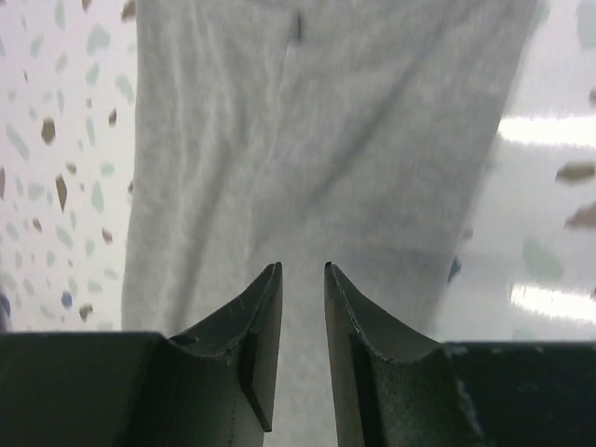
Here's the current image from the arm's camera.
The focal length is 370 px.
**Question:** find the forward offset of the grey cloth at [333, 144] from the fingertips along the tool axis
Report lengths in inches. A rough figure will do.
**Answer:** Roughly 3 inches.

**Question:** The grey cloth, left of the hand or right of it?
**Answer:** Right.

